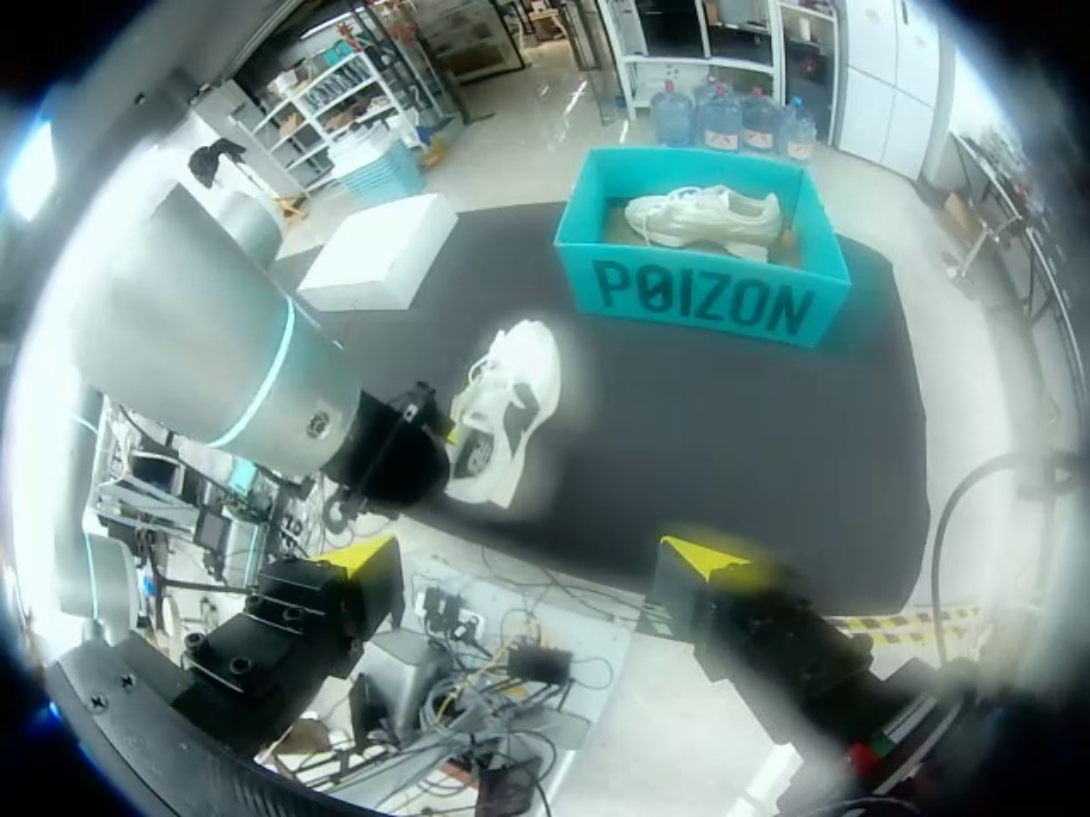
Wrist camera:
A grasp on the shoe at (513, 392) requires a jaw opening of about 11.8 cm.
